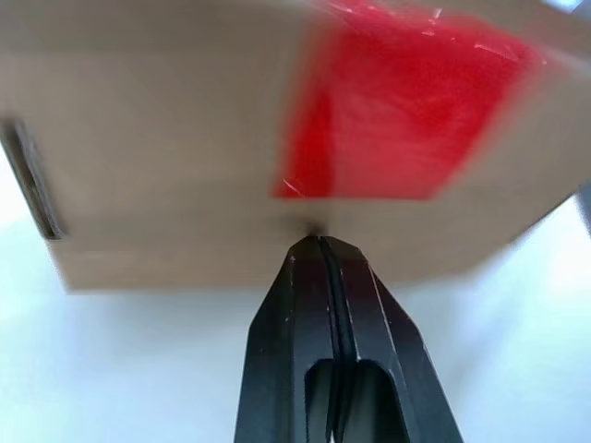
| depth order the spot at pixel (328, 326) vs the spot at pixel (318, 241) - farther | spot at pixel (318, 241) |
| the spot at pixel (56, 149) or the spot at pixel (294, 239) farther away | spot at pixel (294, 239) |
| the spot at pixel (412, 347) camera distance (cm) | 6.1 |
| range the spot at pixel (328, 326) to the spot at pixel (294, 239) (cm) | 3.4 |
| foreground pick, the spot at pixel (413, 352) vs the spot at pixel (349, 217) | spot at pixel (413, 352) |
